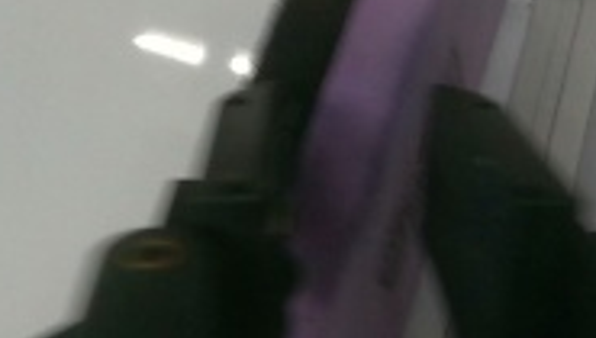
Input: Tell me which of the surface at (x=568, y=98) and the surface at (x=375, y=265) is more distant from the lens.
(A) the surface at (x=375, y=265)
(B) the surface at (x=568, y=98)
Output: (B) the surface at (x=568, y=98)
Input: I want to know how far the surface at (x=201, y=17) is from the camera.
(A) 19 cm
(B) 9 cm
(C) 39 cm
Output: (A) 19 cm
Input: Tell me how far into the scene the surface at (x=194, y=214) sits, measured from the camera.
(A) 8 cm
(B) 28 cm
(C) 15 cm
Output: (A) 8 cm
